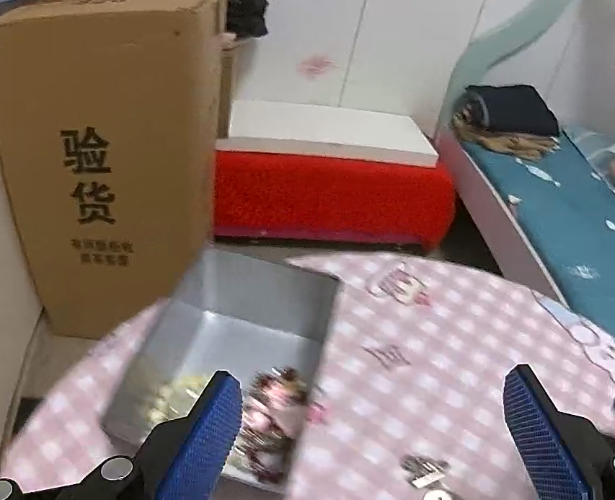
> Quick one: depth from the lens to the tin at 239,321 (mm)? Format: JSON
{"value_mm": 324}
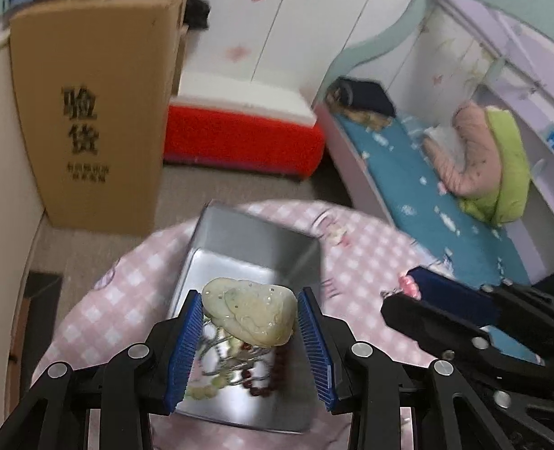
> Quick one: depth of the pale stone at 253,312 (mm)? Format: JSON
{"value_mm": 117}
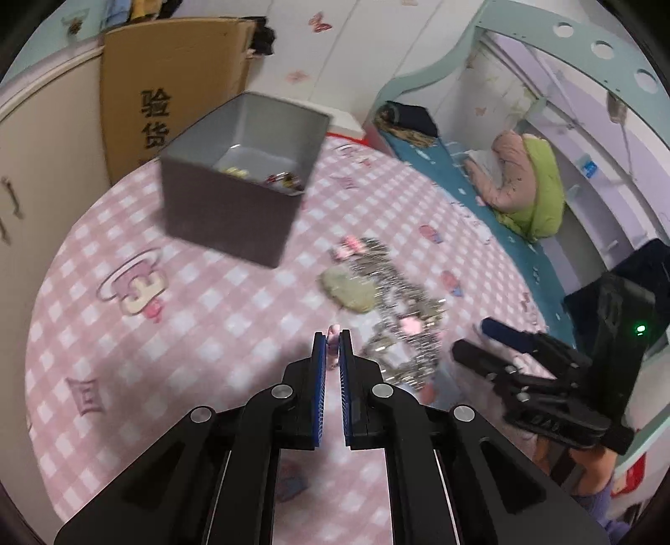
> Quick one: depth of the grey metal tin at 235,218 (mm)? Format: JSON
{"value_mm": 143}
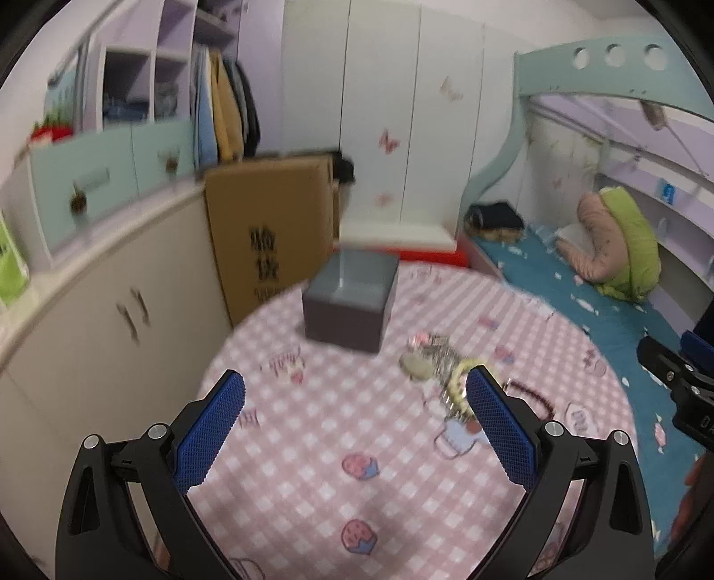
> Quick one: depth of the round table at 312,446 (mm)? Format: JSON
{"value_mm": 220}
